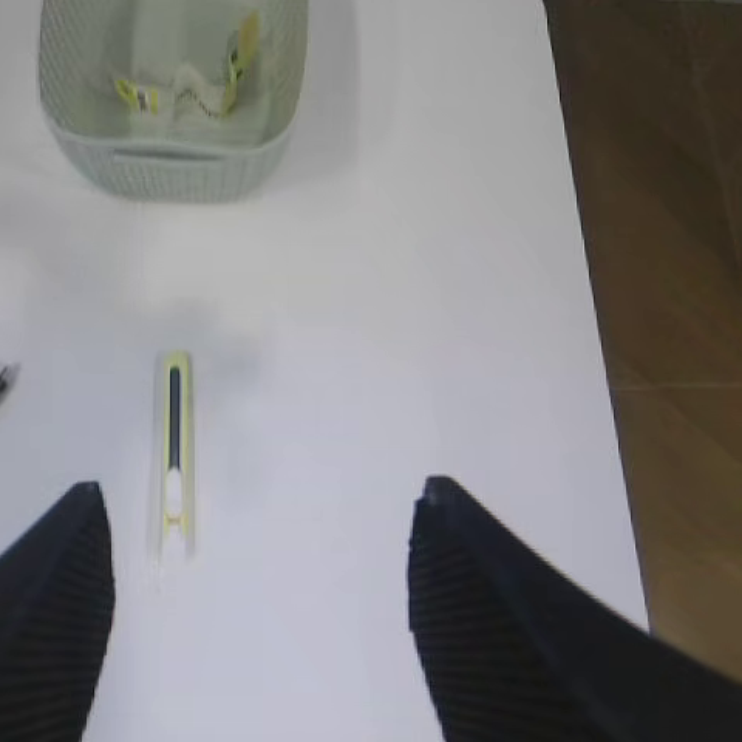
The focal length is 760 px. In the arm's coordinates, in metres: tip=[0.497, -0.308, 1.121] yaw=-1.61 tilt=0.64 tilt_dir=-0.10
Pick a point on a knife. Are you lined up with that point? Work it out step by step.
Knife: at (173, 455)
Going straight down, the gripper lands at: (218, 502)
Error right in the image ≈ -0.027 m
Error up in the image ≈ 0.027 m
Image right, in the arm's axes = (cos(yaw), sin(yaw)) = (cos(-1.61), sin(-1.61)) = (-0.039, -0.999)
Image up, in the arm's axes = (-sin(yaw), cos(yaw)) = (0.999, -0.039)
Move = error right × image right + error up × image up = -0.027 × (-0.039, -0.999) + 0.027 × (0.999, -0.039) = (0.028, 0.026) m
Goal = tip + move = (0.497, -0.308) + (0.028, 0.026) = (0.525, -0.282) m
Length of the move = √(0.028² + 0.026²) = 0.038 m
Lined up (within 0.02 m)? 0.038 ≥ 0.02, so no
